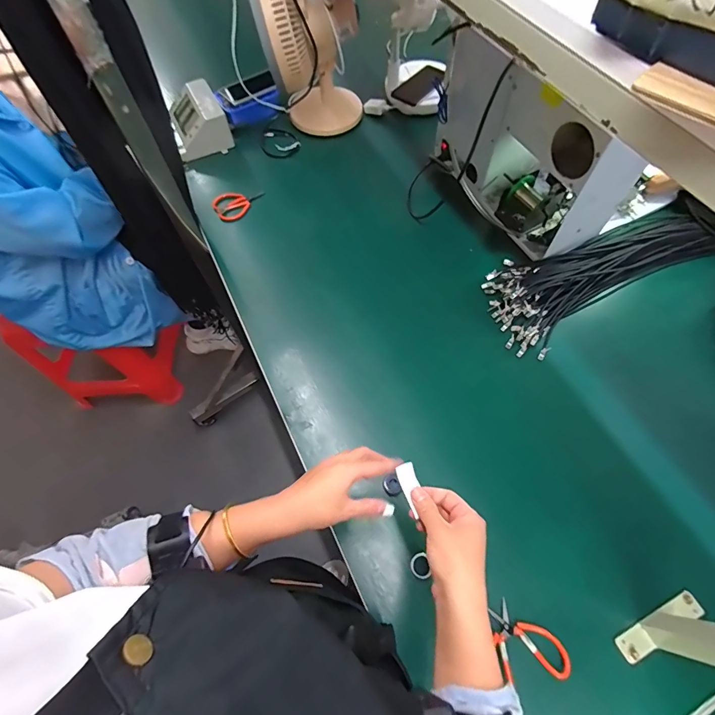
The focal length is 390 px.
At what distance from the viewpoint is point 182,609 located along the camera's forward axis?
24.5 cm

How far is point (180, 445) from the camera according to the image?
1.54 metres

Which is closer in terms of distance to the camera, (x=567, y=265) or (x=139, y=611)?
(x=139, y=611)

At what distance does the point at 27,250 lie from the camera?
0.82 meters

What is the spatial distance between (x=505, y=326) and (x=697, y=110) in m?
0.50

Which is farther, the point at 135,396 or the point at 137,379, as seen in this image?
the point at 135,396

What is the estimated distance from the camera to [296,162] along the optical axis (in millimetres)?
954

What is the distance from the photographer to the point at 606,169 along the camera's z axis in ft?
2.00

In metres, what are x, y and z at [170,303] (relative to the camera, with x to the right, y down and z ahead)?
(-0.518, -0.150, 1.084)

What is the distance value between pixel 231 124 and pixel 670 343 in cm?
107.0

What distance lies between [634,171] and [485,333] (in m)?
0.35

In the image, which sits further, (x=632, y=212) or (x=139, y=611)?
(x=632, y=212)

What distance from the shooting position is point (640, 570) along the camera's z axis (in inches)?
20.89

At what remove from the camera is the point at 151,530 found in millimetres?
362

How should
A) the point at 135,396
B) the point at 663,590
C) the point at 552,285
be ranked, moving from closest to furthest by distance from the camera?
the point at 663,590 → the point at 552,285 → the point at 135,396

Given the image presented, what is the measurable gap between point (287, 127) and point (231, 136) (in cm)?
14.5

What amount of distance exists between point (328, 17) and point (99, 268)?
761 mm

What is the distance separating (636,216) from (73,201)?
3.944 feet

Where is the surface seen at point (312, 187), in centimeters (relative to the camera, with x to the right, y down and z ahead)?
(-10.4, -39.4, 90.8)

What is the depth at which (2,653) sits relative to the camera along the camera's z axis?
0.609 feet

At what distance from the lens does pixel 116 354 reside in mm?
1302

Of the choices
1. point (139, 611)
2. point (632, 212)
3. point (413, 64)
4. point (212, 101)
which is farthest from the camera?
point (413, 64)

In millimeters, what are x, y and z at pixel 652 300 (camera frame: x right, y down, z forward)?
(561, -108, 745)
